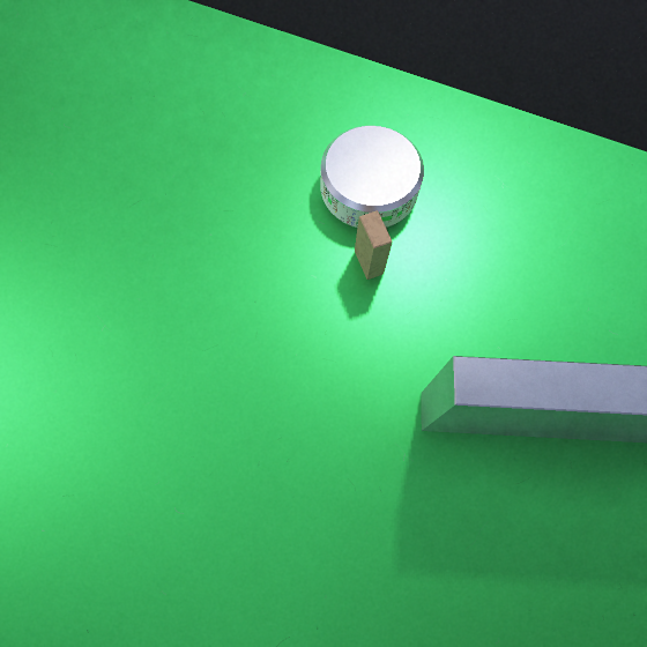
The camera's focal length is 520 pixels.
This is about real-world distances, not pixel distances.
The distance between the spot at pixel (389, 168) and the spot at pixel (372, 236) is 7.9 cm.
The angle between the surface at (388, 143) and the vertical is 90°.
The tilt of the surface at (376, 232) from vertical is 89°.
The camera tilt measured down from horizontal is 70°.
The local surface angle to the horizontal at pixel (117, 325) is 0°.
